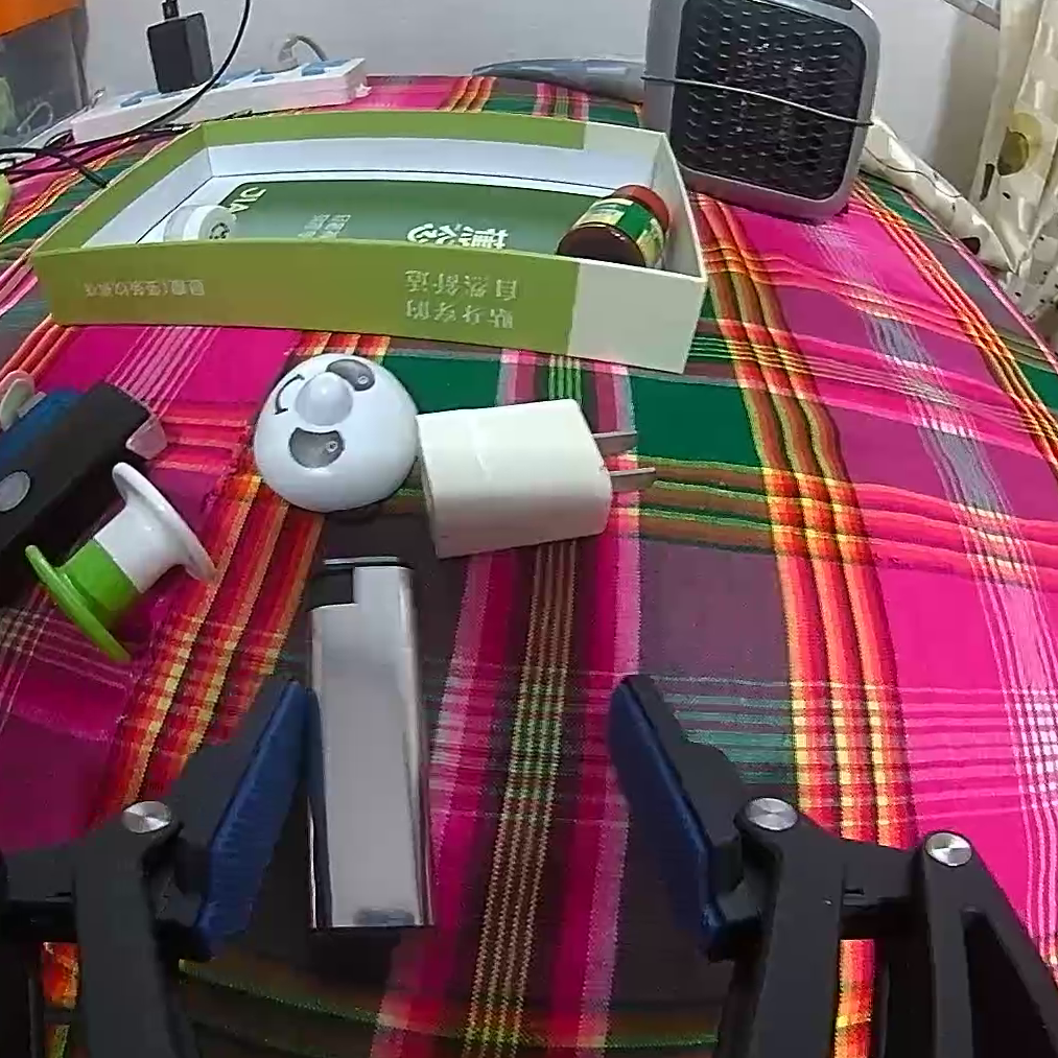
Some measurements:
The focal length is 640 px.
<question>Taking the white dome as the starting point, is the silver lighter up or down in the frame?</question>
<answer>Down.</answer>
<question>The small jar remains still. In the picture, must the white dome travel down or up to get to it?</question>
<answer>Up.</answer>
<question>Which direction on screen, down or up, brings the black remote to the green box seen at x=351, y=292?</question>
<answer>Up.</answer>
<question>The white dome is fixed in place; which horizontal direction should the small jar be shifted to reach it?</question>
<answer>Left.</answer>
